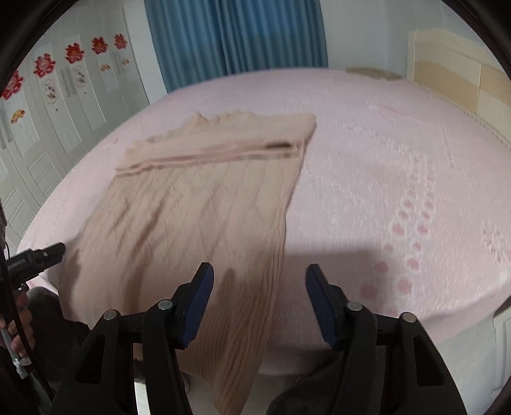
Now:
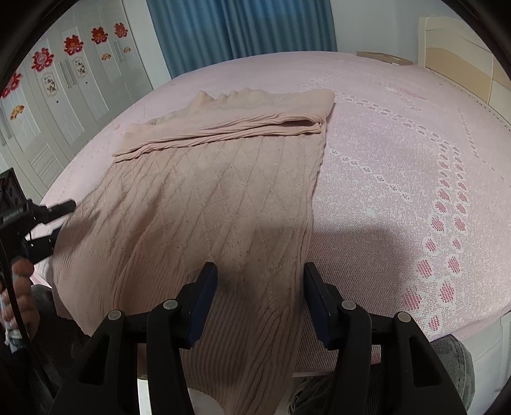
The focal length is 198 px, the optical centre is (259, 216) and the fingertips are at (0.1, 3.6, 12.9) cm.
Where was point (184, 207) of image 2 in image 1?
[182, 219]
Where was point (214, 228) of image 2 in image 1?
[207, 236]
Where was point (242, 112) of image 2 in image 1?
[232, 135]
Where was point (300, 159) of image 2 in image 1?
[278, 179]
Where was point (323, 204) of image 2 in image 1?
[295, 216]
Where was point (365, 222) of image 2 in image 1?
[329, 230]
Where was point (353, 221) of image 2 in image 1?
[318, 229]
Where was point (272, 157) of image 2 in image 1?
[255, 177]
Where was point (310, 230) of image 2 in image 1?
[283, 238]
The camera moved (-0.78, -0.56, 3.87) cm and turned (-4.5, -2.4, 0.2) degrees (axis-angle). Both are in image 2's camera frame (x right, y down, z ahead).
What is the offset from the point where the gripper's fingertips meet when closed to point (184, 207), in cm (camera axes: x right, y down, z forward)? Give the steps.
In image 1: (182, 219)
Lens distortion: small
Corrected for the turn = (182, 219) rotated by (4.5, 2.4, -0.2) degrees = (191, 204)
Parallax in x = 191 - 184 = 7 px, too small to triangulate
Depth ≈ 16.5 cm
Right of the camera ≈ -6.6 cm
Down from the camera ≈ -0.8 cm
Offset = (right, down, depth) - fingertips = (-6.6, -0.8, 16.5) - (0.1, 3.6, 12.9) = (-6.7, -4.4, 3.6) cm
Is that point where the fingertips would close? no
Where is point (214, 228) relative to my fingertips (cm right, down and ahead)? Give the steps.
In image 1: (207, 236)
Lens distortion: too large to triangulate
Depth ≈ 14.7 cm
Right of the camera = (x - centre x) × depth / focal length = (214 - 259) × 14.7 / 198 = -3.3 cm
Down from the camera = (y - centre y) × depth / focal length = (228 - 216) × 14.7 / 198 = 0.9 cm
Offset = (right, down, depth) - fingertips = (-3.3, 0.9, 14.7) - (0.1, 3.6, 12.9) = (-3.4, -2.7, 1.8) cm
Is that point where the fingertips would close? no
